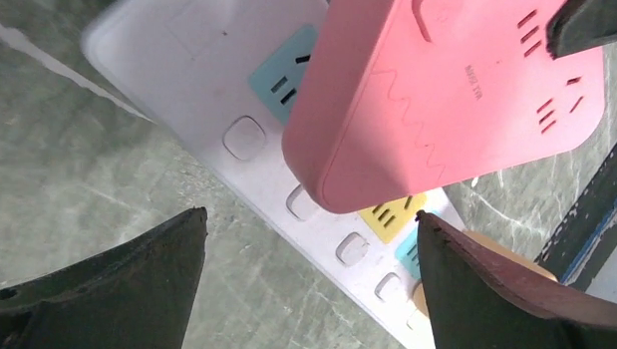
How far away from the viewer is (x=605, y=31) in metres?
0.14

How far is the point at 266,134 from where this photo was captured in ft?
0.56

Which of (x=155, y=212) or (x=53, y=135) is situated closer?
(x=53, y=135)

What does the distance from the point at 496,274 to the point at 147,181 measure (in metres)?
0.15

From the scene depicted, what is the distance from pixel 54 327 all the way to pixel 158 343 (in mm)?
45

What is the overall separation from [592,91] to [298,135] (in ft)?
0.39

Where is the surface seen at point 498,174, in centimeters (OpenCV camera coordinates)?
(13.7, 0.0, 30.2)

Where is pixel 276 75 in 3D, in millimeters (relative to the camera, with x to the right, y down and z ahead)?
(-12, -38, 165)

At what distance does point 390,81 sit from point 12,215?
0.492 feet

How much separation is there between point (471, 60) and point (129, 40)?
107mm

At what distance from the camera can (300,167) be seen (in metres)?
0.14

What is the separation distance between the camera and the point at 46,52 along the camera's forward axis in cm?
15.5

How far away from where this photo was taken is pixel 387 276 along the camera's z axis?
0.772 feet

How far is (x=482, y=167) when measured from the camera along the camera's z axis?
15.9 cm

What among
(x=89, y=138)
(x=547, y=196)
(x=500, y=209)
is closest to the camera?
(x=89, y=138)

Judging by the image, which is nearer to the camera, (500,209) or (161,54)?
(161,54)

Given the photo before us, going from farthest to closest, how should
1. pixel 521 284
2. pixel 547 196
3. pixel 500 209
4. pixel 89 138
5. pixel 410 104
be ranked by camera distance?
1. pixel 547 196
2. pixel 500 209
3. pixel 89 138
4. pixel 410 104
5. pixel 521 284

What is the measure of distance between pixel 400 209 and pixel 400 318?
7.4cm

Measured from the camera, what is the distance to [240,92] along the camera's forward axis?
0.527 feet

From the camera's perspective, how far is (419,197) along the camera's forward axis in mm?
226

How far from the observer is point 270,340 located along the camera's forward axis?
0.831 feet

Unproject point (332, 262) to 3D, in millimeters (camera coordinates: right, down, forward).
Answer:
(12, 44, 214)

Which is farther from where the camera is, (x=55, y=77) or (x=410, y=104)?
(x=55, y=77)
